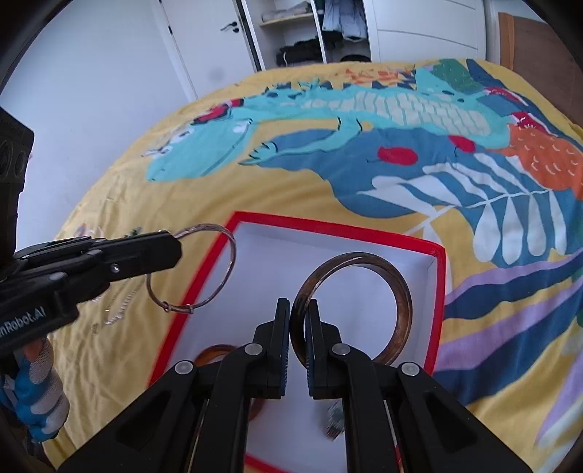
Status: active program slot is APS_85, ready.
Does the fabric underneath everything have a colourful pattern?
Yes, it does
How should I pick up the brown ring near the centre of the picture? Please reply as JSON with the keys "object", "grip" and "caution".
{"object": "brown ring", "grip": "pinch the band lightly at one side", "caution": "avoid squeezing hard, as the thin band could bend or crack"}
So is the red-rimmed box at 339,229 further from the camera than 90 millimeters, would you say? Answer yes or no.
yes
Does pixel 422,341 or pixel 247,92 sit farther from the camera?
Pixel 247,92 lies farther out.
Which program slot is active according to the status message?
The active program slot is APS_85.
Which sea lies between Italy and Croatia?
The Adriatic Sea lies between Italy and Croatia.
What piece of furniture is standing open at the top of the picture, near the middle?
A white wardrobe or cupboard
